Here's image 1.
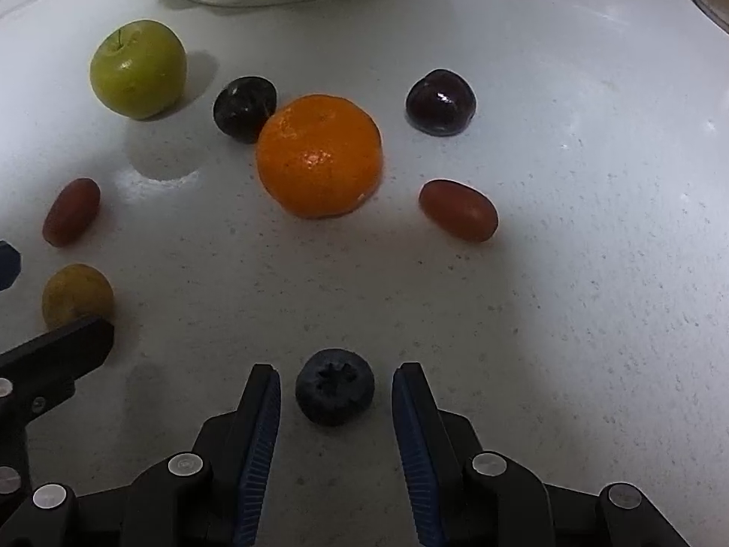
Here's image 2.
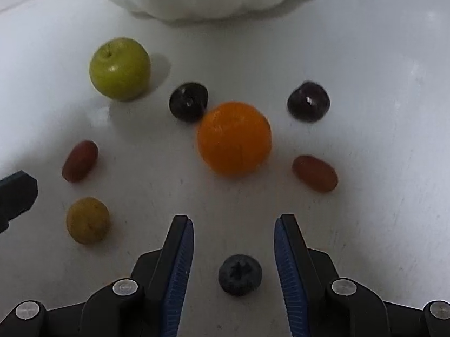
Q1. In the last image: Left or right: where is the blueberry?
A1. Right.

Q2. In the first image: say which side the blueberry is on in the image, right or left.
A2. Left.

